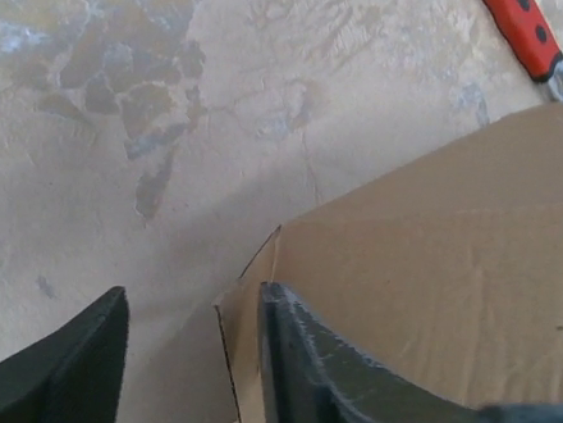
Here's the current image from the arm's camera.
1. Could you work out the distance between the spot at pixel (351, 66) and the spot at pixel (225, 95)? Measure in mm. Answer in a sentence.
The vector from the spot at pixel (351, 66) to the spot at pixel (225, 95) has a length of 88 millimetres.
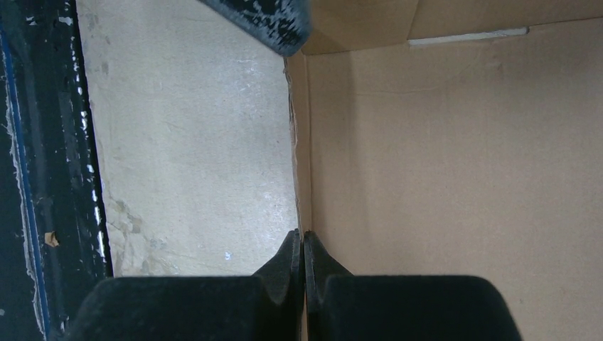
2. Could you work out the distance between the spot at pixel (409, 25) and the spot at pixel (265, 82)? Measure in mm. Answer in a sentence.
The vector from the spot at pixel (409, 25) to the spot at pixel (265, 82) has a length of 89 millimetres.
